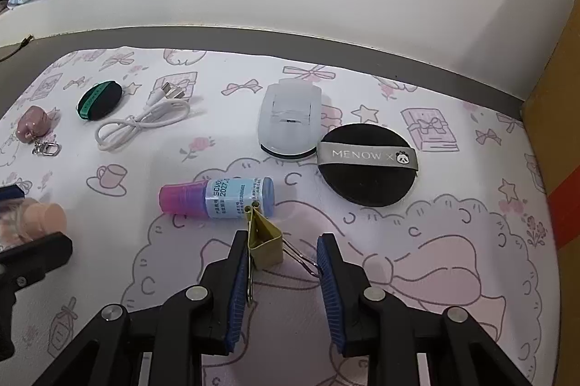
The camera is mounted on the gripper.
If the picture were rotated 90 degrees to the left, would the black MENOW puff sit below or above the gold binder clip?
above
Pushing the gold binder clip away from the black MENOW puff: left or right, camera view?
left
